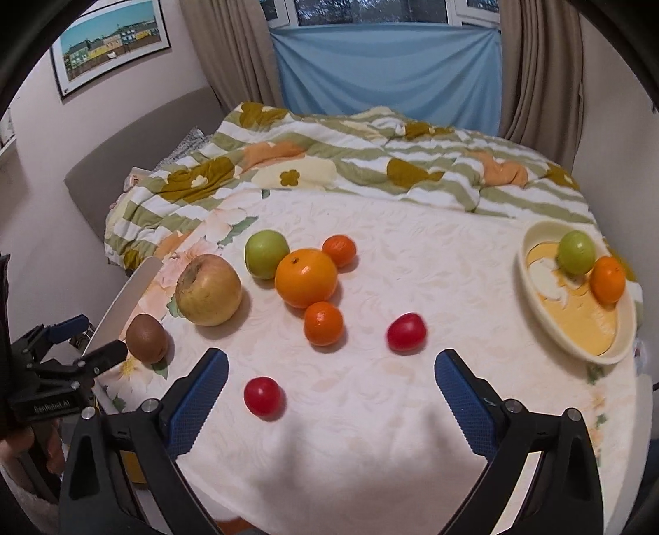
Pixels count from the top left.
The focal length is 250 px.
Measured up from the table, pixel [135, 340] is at 35 millimetres.
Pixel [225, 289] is 44 millimetres above the table.
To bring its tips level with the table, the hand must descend 81 millimetres.
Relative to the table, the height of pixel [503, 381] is 0 millimetres.
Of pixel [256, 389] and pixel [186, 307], pixel [186, 307] is higher.
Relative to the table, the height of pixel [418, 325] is 23 millimetres.
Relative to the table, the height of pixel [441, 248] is 0 millimetres.
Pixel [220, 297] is 43 millimetres above the table.
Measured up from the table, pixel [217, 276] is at 54 millimetres.
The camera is 204 millimetres above the table.
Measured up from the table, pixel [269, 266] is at 29 millimetres.
